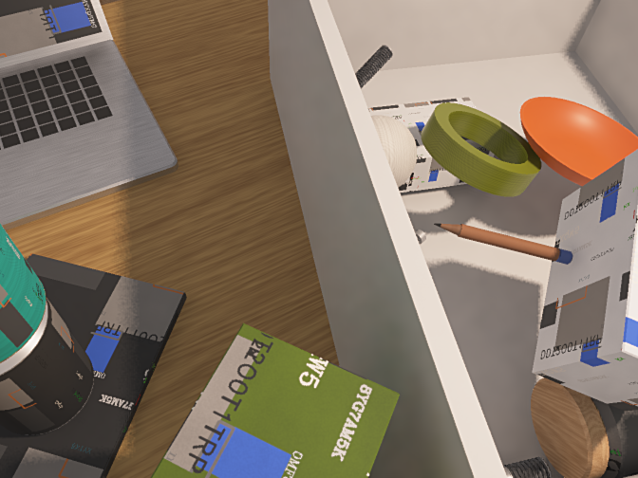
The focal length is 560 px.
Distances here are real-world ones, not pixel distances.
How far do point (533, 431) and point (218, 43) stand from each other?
55.2 cm

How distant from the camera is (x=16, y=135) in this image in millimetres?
565

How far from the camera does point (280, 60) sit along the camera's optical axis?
54.4cm

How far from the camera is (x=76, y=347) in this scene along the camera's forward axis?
389 millimetres

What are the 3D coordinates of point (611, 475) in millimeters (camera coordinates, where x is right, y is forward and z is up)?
(191, 367, -155)

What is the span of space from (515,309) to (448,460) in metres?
0.292

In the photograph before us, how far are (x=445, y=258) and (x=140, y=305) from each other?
0.901 ft

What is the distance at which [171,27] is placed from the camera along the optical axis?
704mm

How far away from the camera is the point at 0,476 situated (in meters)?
0.382

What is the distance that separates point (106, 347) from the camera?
17.34 inches

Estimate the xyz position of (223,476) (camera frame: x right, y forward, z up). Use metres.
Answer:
(-0.035, 0.205, -0.088)

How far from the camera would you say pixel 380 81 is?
2.155 feet

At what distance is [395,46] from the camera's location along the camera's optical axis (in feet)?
2.113

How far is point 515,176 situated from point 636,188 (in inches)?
4.82

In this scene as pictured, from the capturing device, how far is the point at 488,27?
650mm

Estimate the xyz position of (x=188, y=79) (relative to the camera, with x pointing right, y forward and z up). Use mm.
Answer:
(-153, 647, 187)

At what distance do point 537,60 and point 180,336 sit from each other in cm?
54.4

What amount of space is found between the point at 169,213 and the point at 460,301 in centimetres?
28.3
